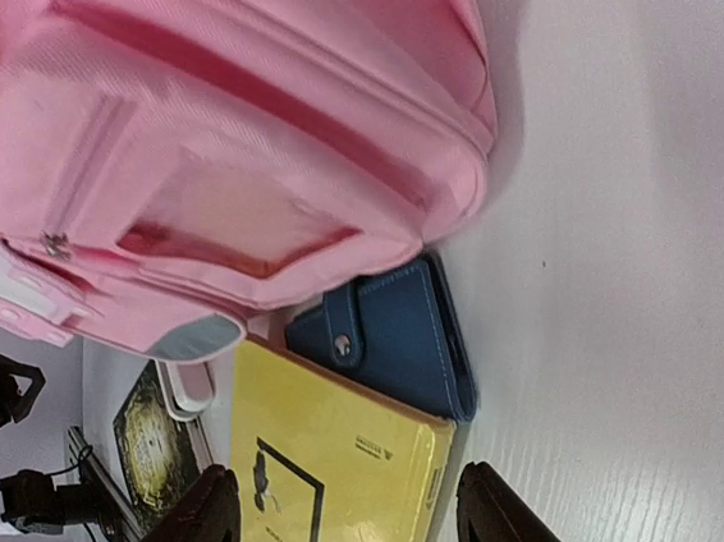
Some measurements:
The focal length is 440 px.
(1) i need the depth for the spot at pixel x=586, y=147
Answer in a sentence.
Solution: Along the camera's viewing axis, the spot at pixel x=586, y=147 is 6.3 in out.
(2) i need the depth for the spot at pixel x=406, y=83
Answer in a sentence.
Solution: Along the camera's viewing axis, the spot at pixel x=406, y=83 is 4.6 in out.
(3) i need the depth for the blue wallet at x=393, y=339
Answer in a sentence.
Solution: Along the camera's viewing axis, the blue wallet at x=393, y=339 is 7.9 in out.
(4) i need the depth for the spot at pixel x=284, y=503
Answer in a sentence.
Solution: Along the camera's viewing axis, the spot at pixel x=284, y=503 is 9.0 in out.
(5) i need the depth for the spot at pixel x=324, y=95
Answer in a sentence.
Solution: Along the camera's viewing axis, the spot at pixel x=324, y=95 is 4.4 in out.
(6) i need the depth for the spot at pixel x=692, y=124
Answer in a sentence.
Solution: Along the camera's viewing axis, the spot at pixel x=692, y=124 is 5.1 in out.
